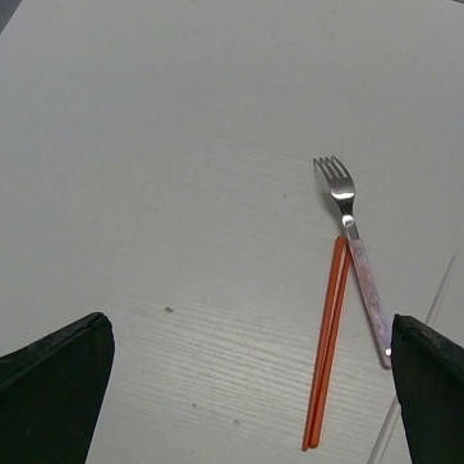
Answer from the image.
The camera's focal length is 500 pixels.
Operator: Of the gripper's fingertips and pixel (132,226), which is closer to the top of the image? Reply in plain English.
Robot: Pixel (132,226) is nearer the top of the image than the gripper's fingertips.
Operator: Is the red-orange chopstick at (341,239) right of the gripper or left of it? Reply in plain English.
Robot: From what I can see, right.
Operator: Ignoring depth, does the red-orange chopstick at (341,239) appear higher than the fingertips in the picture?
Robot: Yes.
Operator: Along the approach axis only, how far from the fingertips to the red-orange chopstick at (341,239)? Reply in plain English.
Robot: Looks like 230 millimetres.
